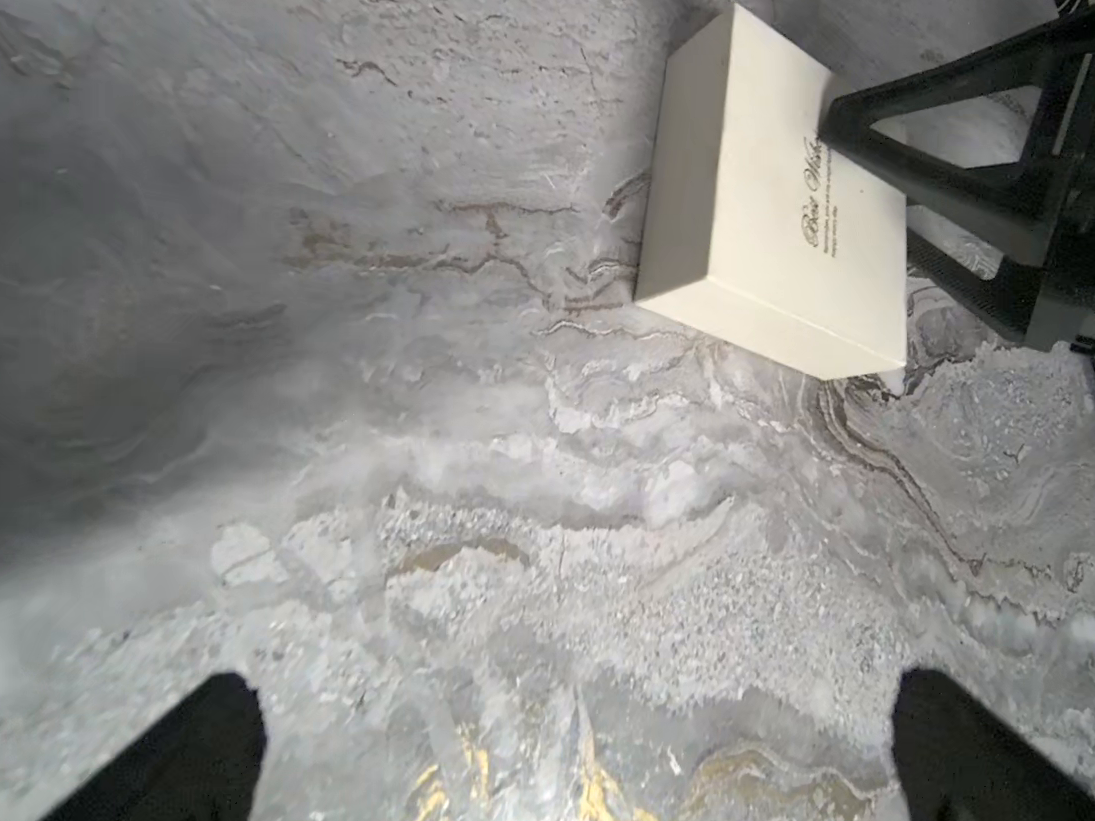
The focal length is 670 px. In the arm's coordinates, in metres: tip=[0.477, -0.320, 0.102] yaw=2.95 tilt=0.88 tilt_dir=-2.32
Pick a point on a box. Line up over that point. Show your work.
Box: pixel (778, 230)
Going straight down, the gripper lands at: (396, 631)
Offset right in the picture ~ 0.109 m
Offset up in the picture ~ 0.110 m
Picture right, in the arm's axes = (cos(yaw), sin(yaw)) = (cos(2.95), sin(2.95)) = (-0.982, 0.190)
Picture up, in the arm's axes = (-sin(yaw), cos(yaw)) = (-0.190, -0.982)
Move = offset right * picture right + offset up * picture up = 0.109 * (-0.982, 0.190) + 0.110 * (-0.190, -0.982) = (-0.128, -0.087) m
New position = tip + move = (0.477, -0.320) + (-0.128, -0.087) = (0.349, -0.407) m
Distance to move = sqrt((-0.128)**2 + (-0.087)**2) = 0.155 m
Lined up to begin with (within 0.02 m)? 0.155 >= 0.02, so no
